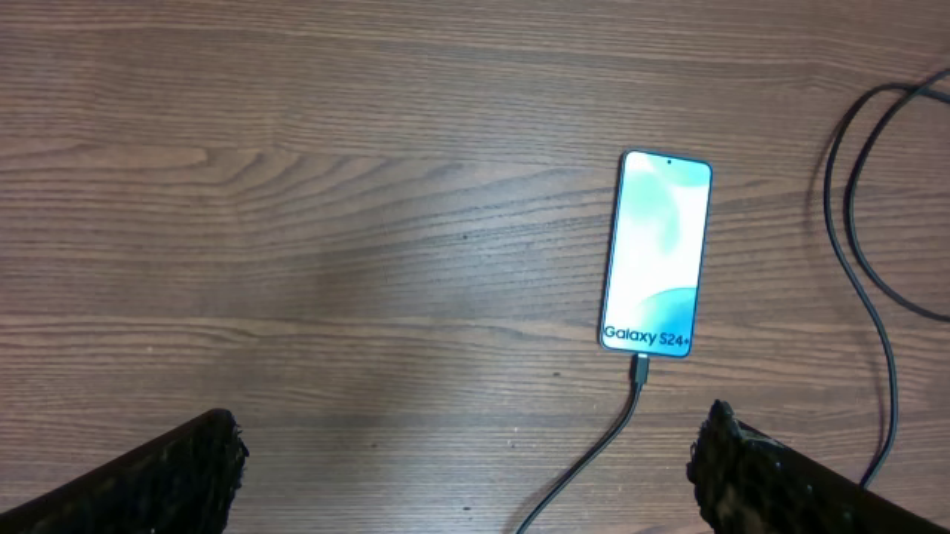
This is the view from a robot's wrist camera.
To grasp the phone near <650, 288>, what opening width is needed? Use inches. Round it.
Around 3 inches across.

